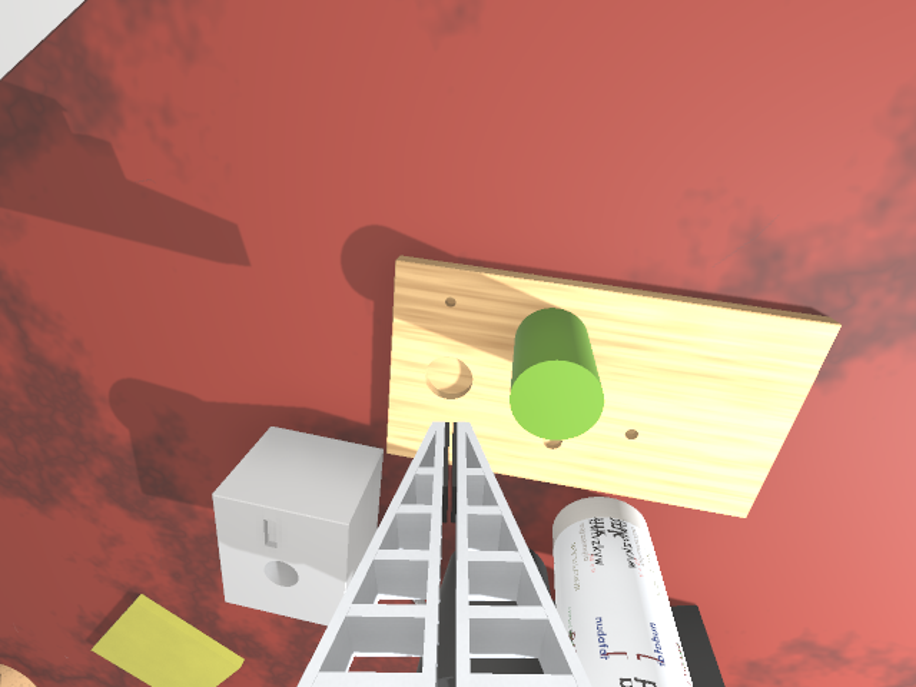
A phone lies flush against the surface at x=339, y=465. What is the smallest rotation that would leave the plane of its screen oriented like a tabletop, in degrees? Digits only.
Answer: 90
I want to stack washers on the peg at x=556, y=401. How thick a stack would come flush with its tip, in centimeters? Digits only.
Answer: 5.1
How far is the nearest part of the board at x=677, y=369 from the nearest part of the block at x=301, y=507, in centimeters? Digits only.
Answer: 0.6
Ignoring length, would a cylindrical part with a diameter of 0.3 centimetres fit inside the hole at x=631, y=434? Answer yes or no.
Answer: yes
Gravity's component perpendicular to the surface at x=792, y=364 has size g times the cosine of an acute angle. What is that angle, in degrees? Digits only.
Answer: 0
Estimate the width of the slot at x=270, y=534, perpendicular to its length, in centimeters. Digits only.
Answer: 0.6
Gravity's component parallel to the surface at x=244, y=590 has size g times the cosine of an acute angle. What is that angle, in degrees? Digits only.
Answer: 90
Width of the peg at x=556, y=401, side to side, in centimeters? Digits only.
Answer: 3.3
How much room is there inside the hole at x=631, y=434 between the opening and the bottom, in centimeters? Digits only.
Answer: 0.4
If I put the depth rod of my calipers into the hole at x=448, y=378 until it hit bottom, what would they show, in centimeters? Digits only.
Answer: 0.5
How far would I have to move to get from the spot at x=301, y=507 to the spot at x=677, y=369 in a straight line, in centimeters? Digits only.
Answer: 18.3
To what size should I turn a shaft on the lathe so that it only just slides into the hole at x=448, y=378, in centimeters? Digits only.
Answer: 2.4
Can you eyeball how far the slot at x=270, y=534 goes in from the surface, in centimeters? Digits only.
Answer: 0.3
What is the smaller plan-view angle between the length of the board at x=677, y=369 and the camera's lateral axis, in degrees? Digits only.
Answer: 6
